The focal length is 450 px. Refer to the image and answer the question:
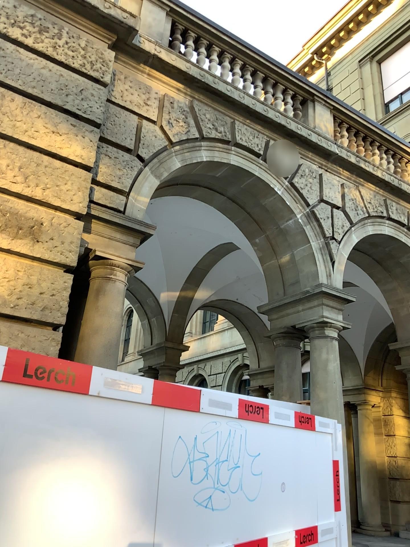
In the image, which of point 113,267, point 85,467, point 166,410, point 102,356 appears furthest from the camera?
point 113,267

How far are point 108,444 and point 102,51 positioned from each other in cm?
402

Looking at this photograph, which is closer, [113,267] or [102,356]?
[102,356]

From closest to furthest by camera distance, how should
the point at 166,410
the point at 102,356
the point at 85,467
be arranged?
the point at 85,467 → the point at 166,410 → the point at 102,356

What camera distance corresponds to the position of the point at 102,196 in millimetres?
4367

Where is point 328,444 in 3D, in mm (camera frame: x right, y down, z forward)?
(1345, 1905, 4898)

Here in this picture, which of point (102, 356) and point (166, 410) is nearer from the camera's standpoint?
point (166, 410)

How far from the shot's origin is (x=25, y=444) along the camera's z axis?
203cm

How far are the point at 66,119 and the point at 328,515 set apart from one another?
15.7 ft

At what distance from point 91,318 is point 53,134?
171 cm

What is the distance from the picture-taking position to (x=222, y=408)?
336 centimetres

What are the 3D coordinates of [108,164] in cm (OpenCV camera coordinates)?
(-96, -104, 456)

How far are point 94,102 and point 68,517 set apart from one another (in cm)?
376

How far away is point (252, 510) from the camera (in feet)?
11.4

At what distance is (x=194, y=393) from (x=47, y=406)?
3.77 ft

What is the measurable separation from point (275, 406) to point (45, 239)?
245cm

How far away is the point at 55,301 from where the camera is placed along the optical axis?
12.1ft

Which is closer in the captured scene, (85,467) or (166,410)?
(85,467)

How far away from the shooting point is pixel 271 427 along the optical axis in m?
3.91

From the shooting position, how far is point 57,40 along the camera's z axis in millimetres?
4461

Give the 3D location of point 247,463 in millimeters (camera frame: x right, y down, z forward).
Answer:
(338, 1519, 3523)

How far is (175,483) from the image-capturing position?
284 centimetres

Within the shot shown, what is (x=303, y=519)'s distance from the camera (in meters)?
4.18
